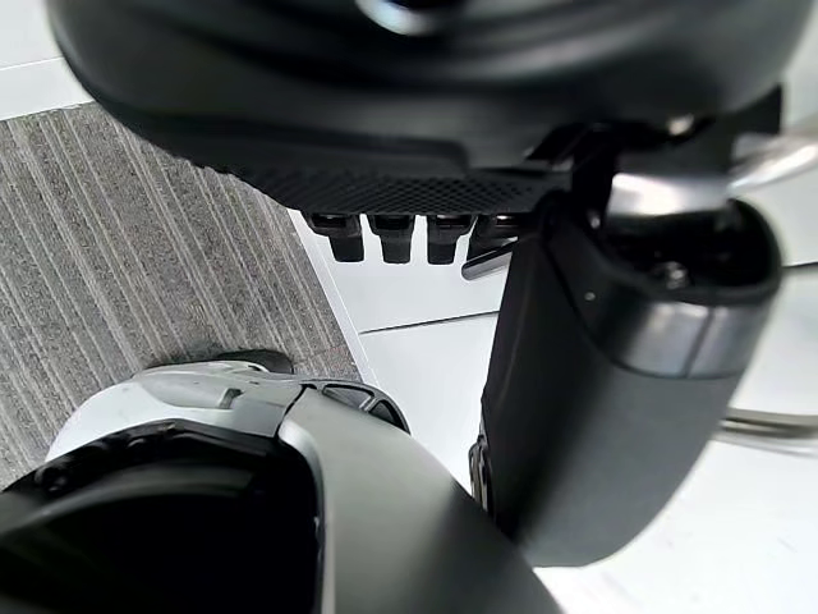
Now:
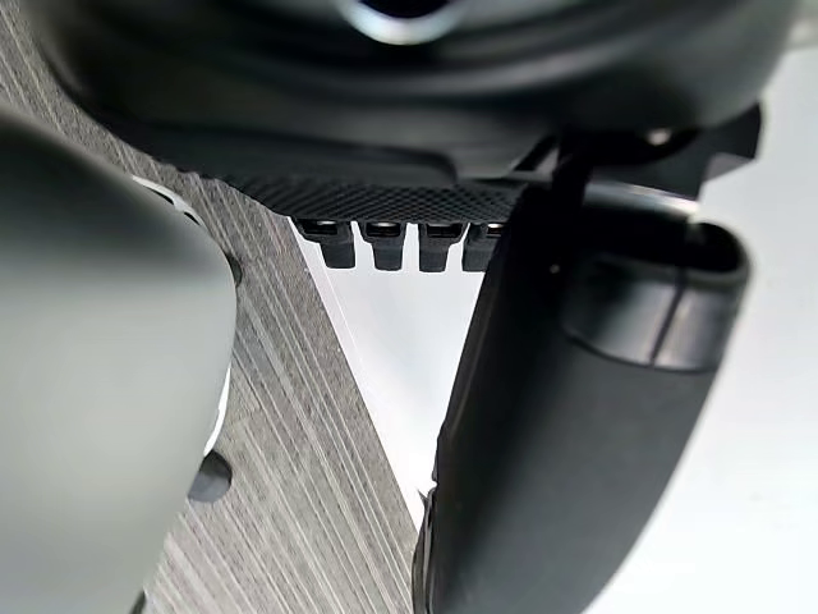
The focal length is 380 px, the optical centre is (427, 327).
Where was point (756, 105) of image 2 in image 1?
on the gripper
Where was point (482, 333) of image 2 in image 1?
on the gripper
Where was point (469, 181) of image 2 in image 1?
on the gripper
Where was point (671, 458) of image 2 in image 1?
on the gripper
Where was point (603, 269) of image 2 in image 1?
on the gripper
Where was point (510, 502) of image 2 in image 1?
on the gripper
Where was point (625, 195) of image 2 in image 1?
moved
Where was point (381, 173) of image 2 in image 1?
on the gripper
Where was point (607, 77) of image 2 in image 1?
on the gripper
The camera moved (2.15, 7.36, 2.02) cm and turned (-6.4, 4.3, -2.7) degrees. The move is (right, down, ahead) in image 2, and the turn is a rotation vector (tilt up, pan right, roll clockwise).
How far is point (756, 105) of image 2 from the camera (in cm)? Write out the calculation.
Match in image 1: it moves with the camera, so can't triangulate
Depth by eye: about 4.7 cm
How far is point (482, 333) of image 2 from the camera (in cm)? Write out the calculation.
Match in image 1: it moves with the camera, so can't triangulate
Depth by eye: about 5.6 cm
